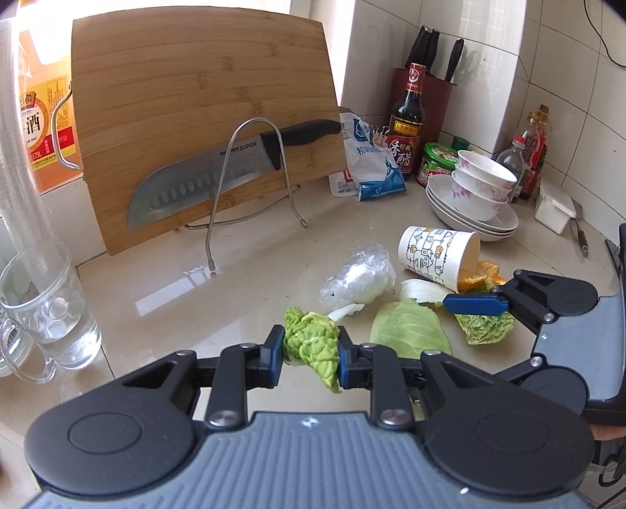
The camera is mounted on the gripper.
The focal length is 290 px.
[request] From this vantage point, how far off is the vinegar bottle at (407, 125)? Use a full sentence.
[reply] The distance between the lens and the vinegar bottle at (407, 125) is 48.6 cm.
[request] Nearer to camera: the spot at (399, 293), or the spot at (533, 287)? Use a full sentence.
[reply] Comparing the spot at (399, 293) with the spot at (533, 287), the nearer to the camera is the spot at (533, 287).
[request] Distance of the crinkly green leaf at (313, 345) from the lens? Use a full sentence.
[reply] The distance between the lens and the crinkly green leaf at (313, 345) is 12.2 cm.
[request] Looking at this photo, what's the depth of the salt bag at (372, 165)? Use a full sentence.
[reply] The salt bag at (372, 165) sits 46.1 cm from the camera.
